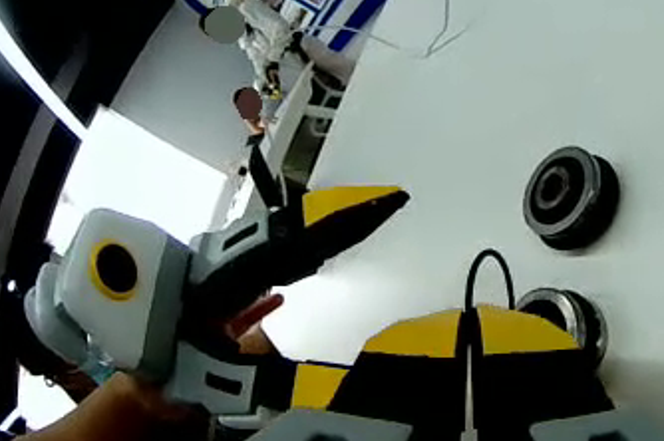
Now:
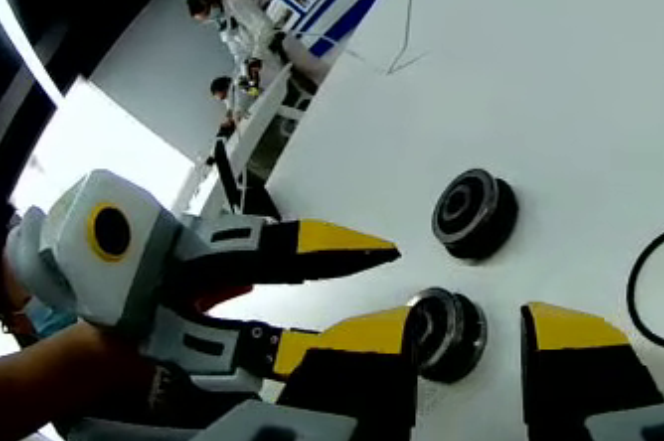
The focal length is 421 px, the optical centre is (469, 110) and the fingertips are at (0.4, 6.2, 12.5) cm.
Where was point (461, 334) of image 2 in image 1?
[584, 336]
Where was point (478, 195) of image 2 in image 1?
[577, 177]
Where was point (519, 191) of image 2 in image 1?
[618, 166]
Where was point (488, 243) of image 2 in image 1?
[593, 229]
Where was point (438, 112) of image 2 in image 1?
[497, 89]
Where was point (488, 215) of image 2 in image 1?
[594, 198]
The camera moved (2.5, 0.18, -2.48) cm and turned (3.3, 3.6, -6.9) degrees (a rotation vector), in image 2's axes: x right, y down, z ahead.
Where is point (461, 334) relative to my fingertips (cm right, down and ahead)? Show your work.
Same point in image 1: (584, 336)
Lens distortion: too large to triangulate
Estimated depth: about 15.0 cm
Right of the camera: about -0.3 cm
Down from the camera: about 8.9 cm
From the fingertips = (right, down, depth) - fingertips = (-0.3, 8.9, 15.0) - (0.4, 6.2, 12.5) = (-0.7, 2.7, 2.5) cm
Between the fingers? no
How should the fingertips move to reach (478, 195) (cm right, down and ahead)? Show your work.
Same point in image 1: (577, 177)
Lens distortion: small
With the camera's turn undone = (577, 177) rotated by (-3.3, -3.6, 6.9) degrees = (540, 212)
Shift in x = 540 - 478 = 62 px
Pixels from centre = 540 - 469 = 71 px
Depth = (focal length * move right - pixels from centre * move ahead) / shift = (421 * 2.5 - 71 * (-2.48)) / 62 = (1052.5 - (-176.08)) / 62 = 1228.58 / 62 = 19.8 cm
Right of the camera = (x - centre x) * depth / focal length = (478 - 469) * 19.8 / 421 = 0.4 cm
Down from the camera = (y - centre y) * depth / focal length = (195 - 110) * 19.8 / 421 = 4.0 cm
From the fingertips = (right, down, depth) - fingertips = (0.4, 4.0, 19.8) - (0.4, 6.2, 12.5) = (0.0, -2.2, 7.3) cm
Between the fingers? no
